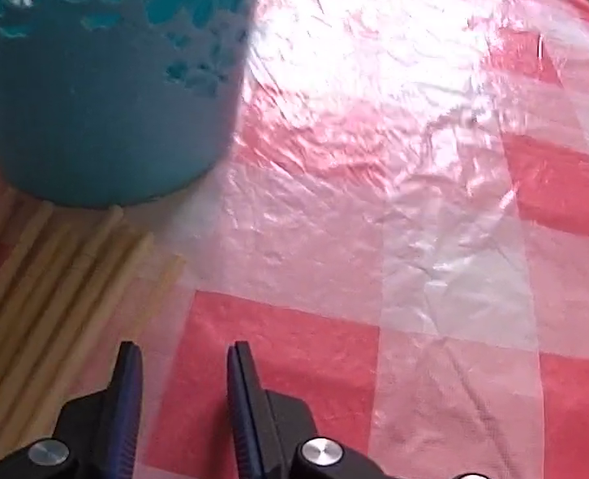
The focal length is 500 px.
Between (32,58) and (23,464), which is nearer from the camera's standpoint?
(23,464)

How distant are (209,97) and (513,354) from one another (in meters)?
0.124

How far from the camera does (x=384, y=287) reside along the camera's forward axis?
0.155m

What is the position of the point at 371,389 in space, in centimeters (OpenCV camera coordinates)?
(2.3, 4.1, 13.4)

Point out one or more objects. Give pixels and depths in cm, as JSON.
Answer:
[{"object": "red-and-white tablecloth", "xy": [470, 262], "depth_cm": 16.6}]

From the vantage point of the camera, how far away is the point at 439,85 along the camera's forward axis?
0.227m

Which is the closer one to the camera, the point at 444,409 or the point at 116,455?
the point at 116,455

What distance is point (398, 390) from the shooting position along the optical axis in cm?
13.5

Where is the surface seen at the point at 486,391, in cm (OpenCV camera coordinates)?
(5.9, 4.4, 13.7)

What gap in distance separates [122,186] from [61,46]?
0.057 m

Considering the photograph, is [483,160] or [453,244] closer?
[453,244]

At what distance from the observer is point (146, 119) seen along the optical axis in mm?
135

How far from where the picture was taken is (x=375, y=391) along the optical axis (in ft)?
0.439

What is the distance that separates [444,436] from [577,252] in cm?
9.8

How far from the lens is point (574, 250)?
0.579ft

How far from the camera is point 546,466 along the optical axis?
12.4 centimetres

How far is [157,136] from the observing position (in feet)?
0.470

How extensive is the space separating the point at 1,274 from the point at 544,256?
18.9 cm
